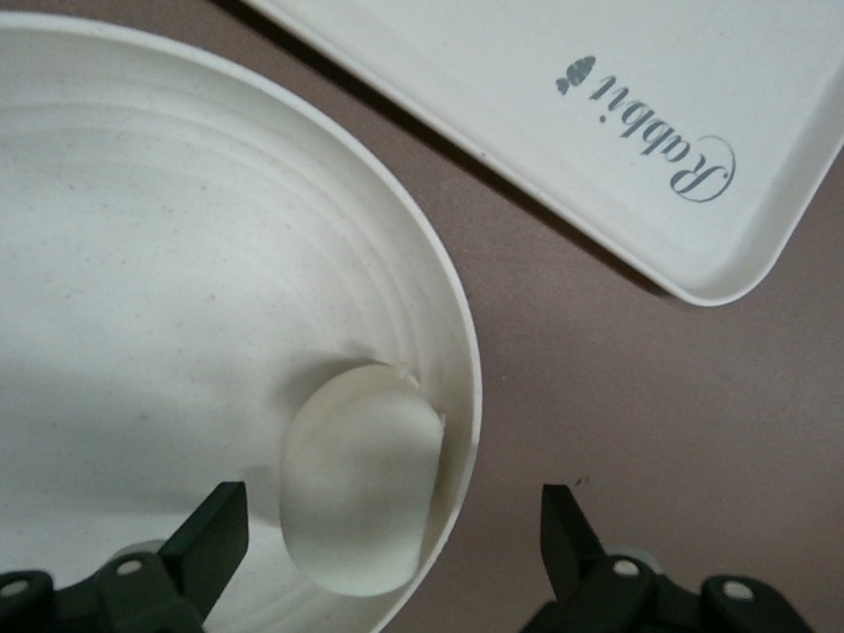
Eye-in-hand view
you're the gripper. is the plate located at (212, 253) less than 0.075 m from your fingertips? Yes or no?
no
